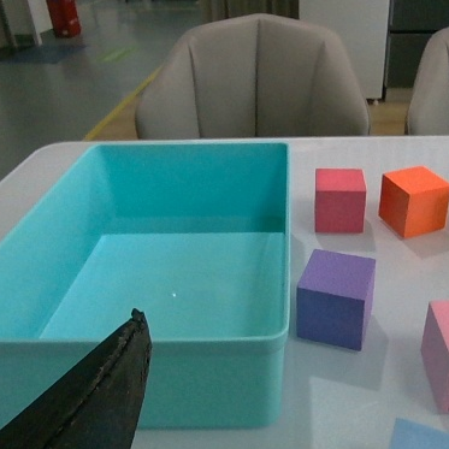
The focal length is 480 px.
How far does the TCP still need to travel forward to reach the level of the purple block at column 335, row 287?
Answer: 23.8 cm
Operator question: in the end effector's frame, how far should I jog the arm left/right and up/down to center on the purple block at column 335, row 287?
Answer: 3.0 cm right / 18.8 cm down
